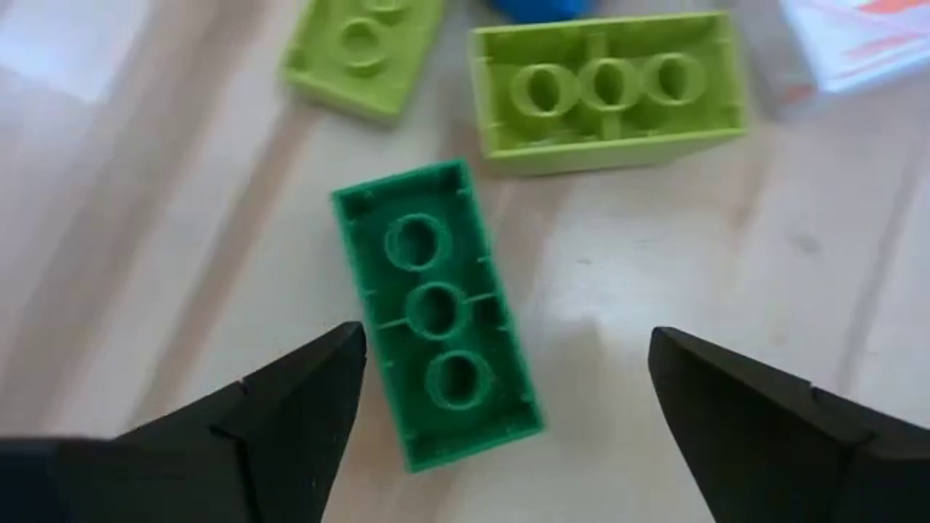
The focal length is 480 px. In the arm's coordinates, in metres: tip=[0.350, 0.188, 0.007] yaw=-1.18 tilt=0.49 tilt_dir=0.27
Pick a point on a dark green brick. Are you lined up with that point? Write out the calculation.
Dark green brick: at (436, 313)
Where the gripper would land: (511, 343)
Error right in the picture: about -0.017 m
Error up in the picture: about 0.007 m
Picture right, in the arm's axes = (cos(yaw), sin(yaw)) = (cos(-1.18), sin(-1.18)) = (0.381, -0.925)
Picture up, in the arm's axes = (-sin(yaw), cos(yaw)) = (0.925, 0.381)
Move = error right * picture right + error up * picture up = -0.017 * (0.381, -0.925) + 0.007 * (0.925, 0.381) = (0.000, 0.018) m
Target = tip + move = (0.350, 0.188) + (0.000, 0.018) = (0.350, 0.206) m
Length of the move = sqrt(0.000^2 + 0.018^2) = 0.018 m
Lined up (within 0.02 m)? 0.018 < 0.02, so yes
